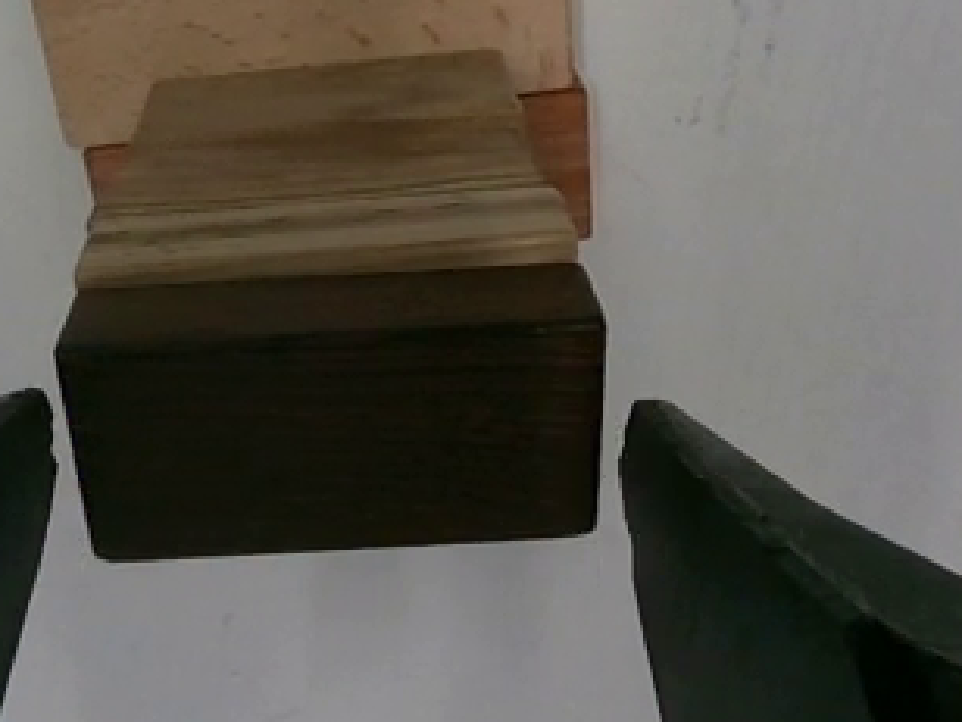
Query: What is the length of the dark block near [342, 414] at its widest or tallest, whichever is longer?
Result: 0.059 m
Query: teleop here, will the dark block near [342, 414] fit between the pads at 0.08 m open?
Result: Yes
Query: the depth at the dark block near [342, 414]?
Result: 0.136 m
